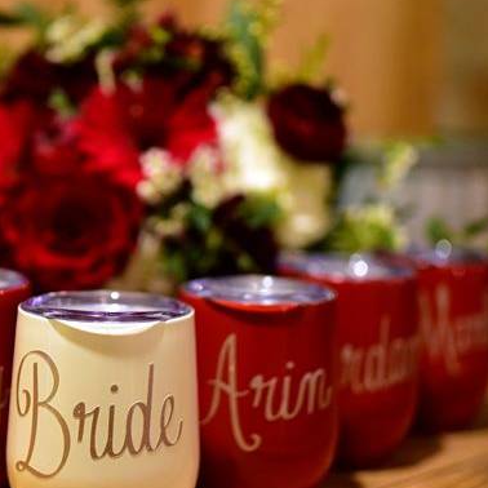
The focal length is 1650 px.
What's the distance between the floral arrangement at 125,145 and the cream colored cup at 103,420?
27.6 cm.
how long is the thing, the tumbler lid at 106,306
7.9 cm.
